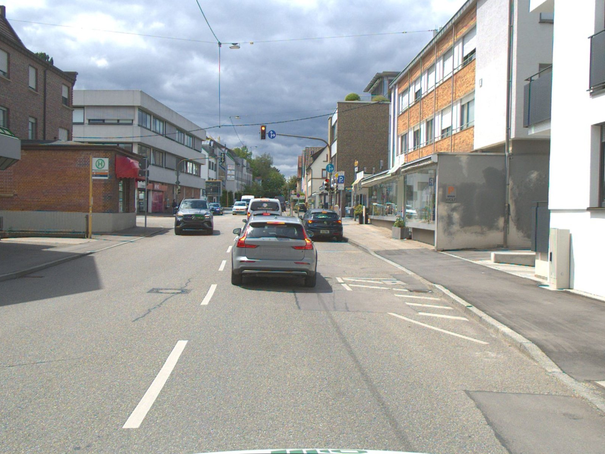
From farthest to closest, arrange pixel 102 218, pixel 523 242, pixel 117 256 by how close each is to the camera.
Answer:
pixel 102 218
pixel 523 242
pixel 117 256

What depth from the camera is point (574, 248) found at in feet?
42.3

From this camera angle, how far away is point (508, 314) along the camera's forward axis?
9557mm

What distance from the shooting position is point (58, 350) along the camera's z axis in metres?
6.77

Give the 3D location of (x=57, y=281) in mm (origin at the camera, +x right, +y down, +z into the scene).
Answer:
(-5609, 1186, 13852)

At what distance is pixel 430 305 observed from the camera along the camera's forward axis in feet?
36.6

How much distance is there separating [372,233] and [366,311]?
2187 centimetres

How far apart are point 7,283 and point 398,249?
45.6 feet

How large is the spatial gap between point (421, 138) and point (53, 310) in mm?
29985

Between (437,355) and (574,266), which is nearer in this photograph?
(437,355)

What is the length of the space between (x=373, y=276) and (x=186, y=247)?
10453 mm

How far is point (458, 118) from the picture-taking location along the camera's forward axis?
2938cm

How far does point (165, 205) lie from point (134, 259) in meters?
57.4

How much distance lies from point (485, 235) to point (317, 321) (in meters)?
15.1

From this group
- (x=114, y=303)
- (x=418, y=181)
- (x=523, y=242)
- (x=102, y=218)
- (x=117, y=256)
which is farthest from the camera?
(x=102, y=218)

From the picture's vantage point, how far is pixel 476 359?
6960 millimetres

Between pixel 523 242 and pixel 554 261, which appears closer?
pixel 554 261

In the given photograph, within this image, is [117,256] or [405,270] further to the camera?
[117,256]

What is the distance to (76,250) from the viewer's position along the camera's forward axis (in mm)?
21584

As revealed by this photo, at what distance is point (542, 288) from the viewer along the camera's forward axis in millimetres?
12780

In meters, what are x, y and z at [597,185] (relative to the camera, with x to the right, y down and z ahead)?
(5.78, -0.78, 12.13)

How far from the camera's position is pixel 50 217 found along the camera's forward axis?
3064 cm

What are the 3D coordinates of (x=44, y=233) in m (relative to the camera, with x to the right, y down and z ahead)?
(-11.60, 0.29, 27.13)
